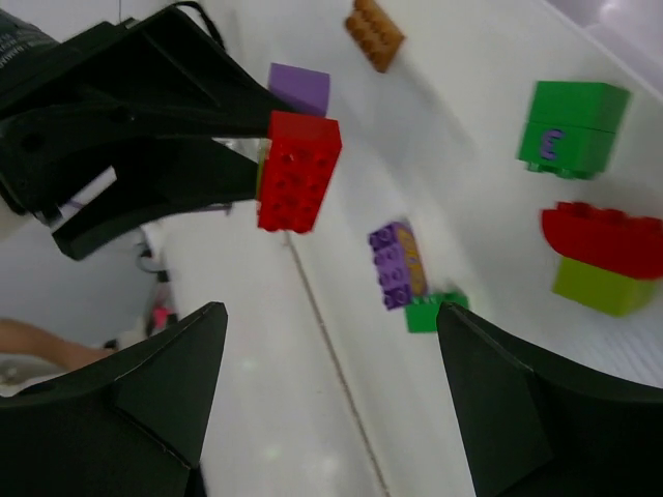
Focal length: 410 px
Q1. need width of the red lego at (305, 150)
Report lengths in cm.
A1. I'd put it at 3.1cm.

